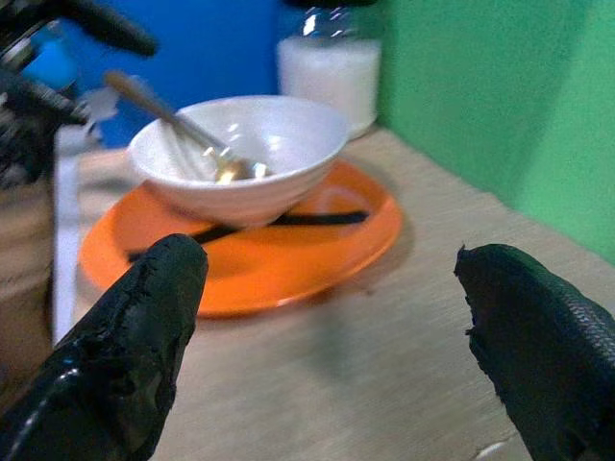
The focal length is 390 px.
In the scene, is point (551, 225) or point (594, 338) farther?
point (551, 225)

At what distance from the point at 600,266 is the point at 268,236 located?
0.225 meters

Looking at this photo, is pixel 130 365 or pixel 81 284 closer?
pixel 130 365

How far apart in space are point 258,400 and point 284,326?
46mm

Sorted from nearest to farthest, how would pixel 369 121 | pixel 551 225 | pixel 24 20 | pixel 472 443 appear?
pixel 472 443 → pixel 24 20 → pixel 551 225 → pixel 369 121

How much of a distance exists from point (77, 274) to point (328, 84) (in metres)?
0.280

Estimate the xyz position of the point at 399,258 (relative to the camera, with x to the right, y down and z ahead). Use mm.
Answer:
(63, 22, 265)

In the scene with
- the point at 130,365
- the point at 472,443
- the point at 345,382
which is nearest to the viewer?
the point at 130,365

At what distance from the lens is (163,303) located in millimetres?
76

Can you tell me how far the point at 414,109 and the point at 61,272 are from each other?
344mm

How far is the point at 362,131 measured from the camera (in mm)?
421

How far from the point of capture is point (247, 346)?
0.214 m

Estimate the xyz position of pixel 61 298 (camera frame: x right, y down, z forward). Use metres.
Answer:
(-0.161, 0.047, 0.254)

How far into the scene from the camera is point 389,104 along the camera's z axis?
16.92 inches

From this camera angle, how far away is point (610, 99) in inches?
8.97

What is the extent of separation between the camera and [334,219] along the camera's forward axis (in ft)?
0.977

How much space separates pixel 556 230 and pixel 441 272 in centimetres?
10.3

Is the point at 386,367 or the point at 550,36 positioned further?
the point at 550,36

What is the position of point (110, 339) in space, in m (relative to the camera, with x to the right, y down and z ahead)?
(-0.031, 0.018, 0.061)

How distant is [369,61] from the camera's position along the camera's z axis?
38.7 cm

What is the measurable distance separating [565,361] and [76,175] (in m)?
0.438

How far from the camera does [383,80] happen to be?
42.2cm

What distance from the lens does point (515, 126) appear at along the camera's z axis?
0.954 ft
